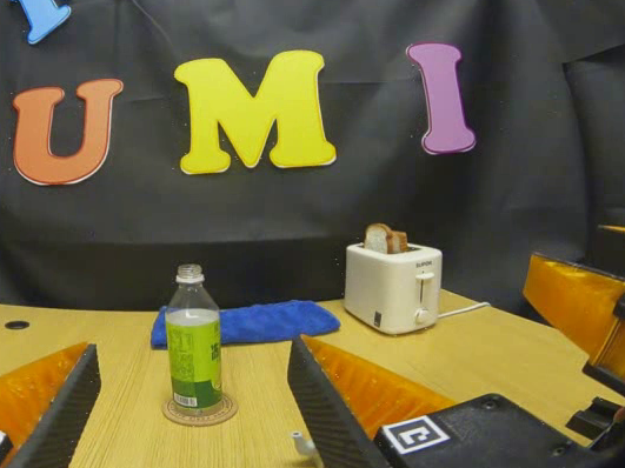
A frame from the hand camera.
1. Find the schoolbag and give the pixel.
No schoolbag in view
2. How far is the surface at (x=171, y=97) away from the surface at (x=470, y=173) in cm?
72.2 centimetres
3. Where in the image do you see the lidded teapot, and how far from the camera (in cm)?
Not in this picture
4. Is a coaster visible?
Yes
